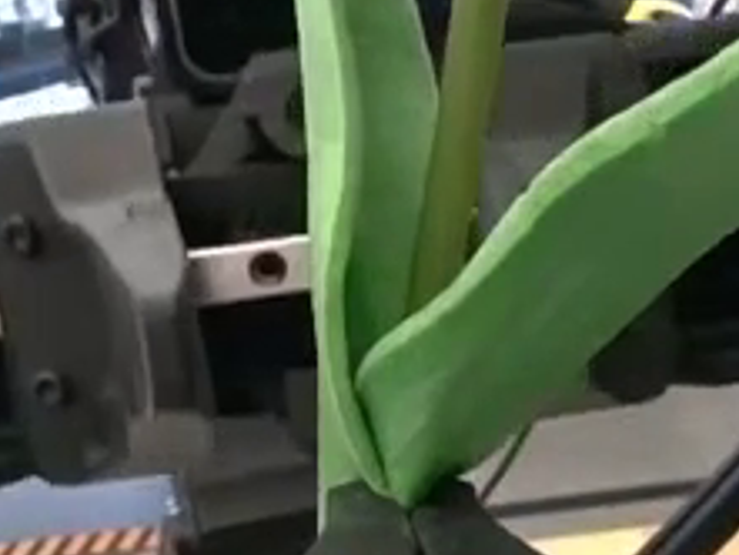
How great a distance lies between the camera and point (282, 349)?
0.603 ft

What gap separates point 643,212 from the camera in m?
0.09

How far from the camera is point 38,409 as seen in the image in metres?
0.17

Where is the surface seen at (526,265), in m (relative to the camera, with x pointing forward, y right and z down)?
(0.095, 0.013, -0.001)

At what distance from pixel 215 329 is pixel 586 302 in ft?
0.31

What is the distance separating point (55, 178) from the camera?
0.16 m

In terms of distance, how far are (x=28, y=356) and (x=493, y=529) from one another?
97 millimetres

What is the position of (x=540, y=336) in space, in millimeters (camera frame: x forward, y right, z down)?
(98, 15, 5)

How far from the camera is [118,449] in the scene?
16.4 cm

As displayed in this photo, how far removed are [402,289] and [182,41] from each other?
12.0 centimetres

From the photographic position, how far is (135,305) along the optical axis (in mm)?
161

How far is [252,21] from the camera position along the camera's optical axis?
0.21 meters

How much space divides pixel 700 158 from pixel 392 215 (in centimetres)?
2.8

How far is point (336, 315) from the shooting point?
0.10m

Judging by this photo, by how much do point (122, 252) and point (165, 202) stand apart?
12 mm

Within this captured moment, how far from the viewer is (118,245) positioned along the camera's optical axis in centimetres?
16.2

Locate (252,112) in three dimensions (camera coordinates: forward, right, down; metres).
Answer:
(0.186, -0.020, -0.028)
